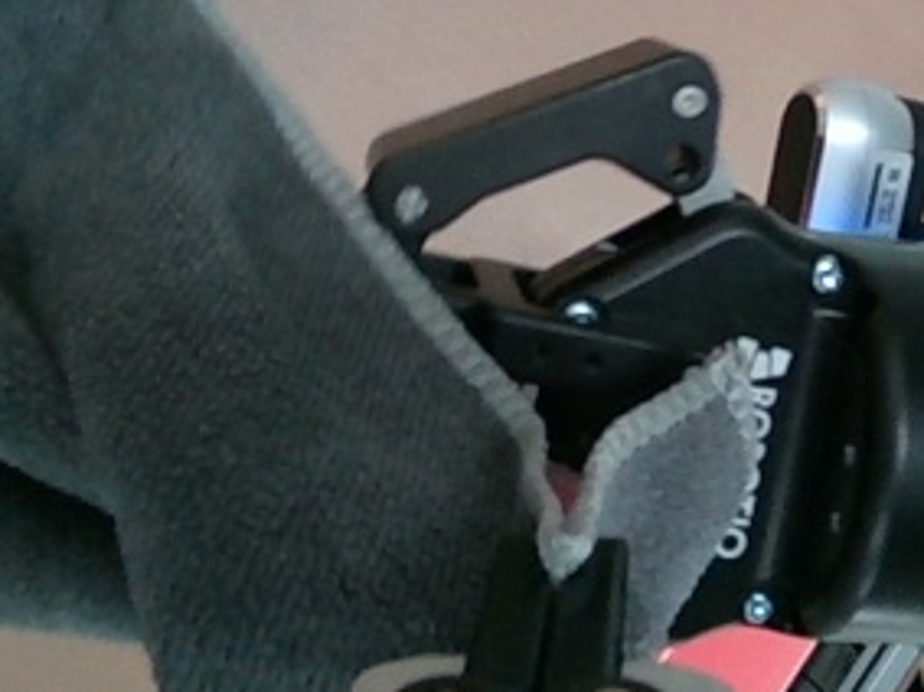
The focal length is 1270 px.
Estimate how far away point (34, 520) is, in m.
0.184
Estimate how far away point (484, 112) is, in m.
0.199
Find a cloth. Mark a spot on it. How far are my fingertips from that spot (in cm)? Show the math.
Where the fingertips would meet: at (561, 658), depth ≈ 16.4 cm
Cloth: at (1, 314), depth ≈ 17.3 cm
Ahead = object depth - fingertip depth = 17.3 - 16.4 = 0.9 cm
Right of the fingertips ≈ -7.8 cm
Down from the fingertips ≈ -4.4 cm
Straight-line distance = √(ahead² + right² + down²) = √(0.9² + (-7.8)² + (-4.4)²) = 9.0 cm
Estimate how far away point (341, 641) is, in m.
0.159
